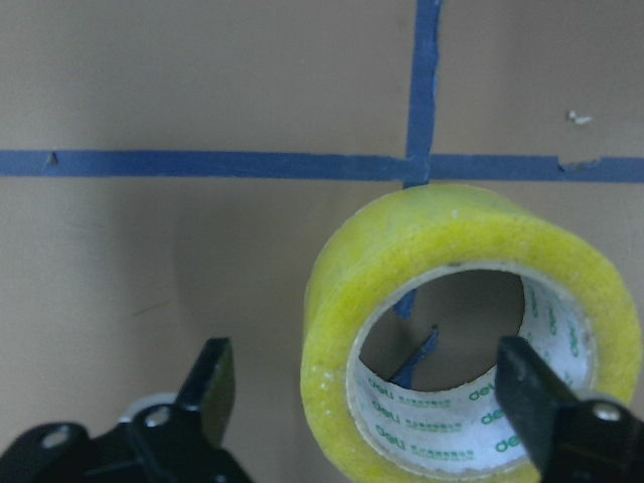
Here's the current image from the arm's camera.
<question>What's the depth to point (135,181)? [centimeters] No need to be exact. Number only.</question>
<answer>18</answer>
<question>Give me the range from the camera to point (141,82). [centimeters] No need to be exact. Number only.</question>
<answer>17</answer>
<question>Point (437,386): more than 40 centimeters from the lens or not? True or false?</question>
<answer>False.</answer>
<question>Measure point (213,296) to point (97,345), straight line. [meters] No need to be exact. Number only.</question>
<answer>0.06</answer>
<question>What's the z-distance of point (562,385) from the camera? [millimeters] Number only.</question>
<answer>116</answer>
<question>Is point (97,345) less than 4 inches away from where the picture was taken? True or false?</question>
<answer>False.</answer>
